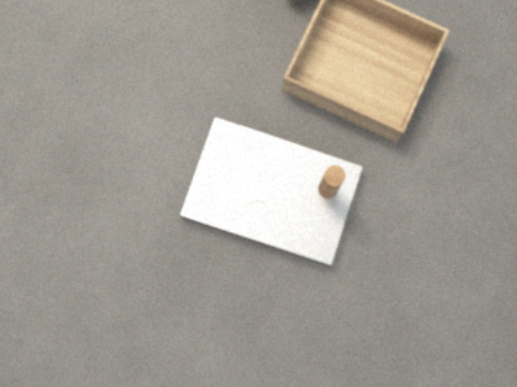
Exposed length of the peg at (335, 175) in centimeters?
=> 5
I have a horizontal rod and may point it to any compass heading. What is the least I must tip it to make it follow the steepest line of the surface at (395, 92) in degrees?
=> 0
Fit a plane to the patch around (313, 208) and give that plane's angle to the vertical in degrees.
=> 90
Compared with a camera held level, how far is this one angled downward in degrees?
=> 80
